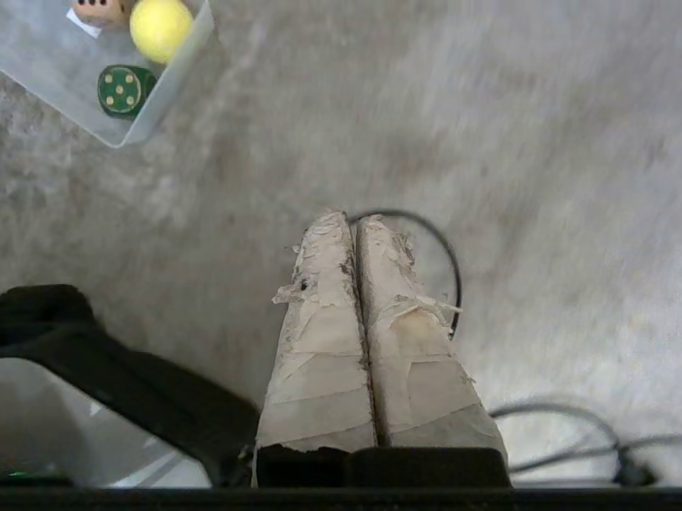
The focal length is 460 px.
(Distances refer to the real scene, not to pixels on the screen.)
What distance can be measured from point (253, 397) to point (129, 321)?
18.6cm

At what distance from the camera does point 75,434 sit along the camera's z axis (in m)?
0.316

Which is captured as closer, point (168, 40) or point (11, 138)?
point (168, 40)

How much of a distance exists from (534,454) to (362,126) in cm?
47.7

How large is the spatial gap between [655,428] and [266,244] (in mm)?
557

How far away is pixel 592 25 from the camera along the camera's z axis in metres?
0.518

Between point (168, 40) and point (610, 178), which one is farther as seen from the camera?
point (610, 178)

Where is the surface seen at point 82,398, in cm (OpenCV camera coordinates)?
(-18.5, 10.2, 31.1)

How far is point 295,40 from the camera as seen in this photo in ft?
1.674

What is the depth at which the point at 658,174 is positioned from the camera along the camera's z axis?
1.806 ft

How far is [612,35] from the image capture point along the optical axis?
1.709ft

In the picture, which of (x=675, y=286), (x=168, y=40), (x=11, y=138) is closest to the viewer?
(x=168, y=40)

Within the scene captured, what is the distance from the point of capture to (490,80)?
1.719 feet

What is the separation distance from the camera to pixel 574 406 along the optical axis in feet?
1.968

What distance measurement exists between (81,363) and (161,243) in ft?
0.777

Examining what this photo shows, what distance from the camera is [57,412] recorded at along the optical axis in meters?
0.310

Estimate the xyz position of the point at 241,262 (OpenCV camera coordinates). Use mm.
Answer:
(-124, 9, 550)

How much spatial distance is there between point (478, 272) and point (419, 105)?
0.689 feet

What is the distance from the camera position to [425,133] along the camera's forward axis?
531 mm

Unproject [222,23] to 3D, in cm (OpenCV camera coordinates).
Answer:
(-13.5, -26.2, 50.5)

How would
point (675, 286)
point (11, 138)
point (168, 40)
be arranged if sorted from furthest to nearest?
point (675, 286), point (11, 138), point (168, 40)

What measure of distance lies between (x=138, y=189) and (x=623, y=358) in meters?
0.637

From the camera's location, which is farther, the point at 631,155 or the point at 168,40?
the point at 631,155
